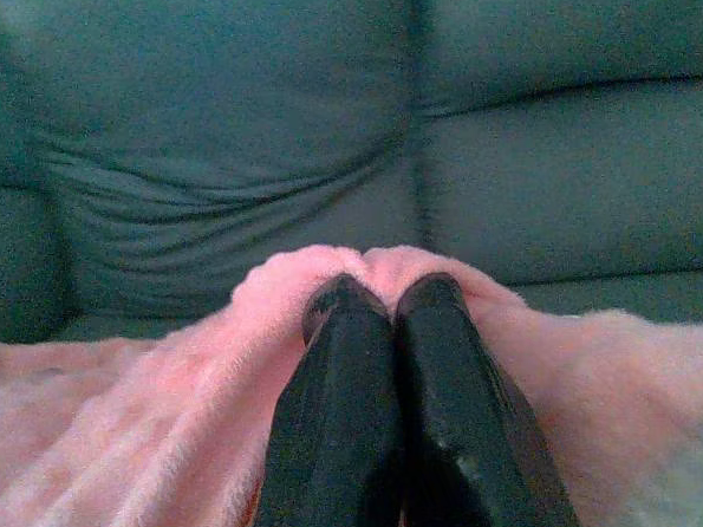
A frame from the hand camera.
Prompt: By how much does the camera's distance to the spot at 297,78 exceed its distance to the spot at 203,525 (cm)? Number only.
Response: 46.0

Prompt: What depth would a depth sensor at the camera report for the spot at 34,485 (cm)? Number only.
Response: 9.9

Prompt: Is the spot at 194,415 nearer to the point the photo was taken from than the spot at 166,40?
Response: Yes.

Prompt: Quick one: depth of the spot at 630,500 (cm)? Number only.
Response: 6.2

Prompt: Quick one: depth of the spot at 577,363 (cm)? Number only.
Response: 7.5

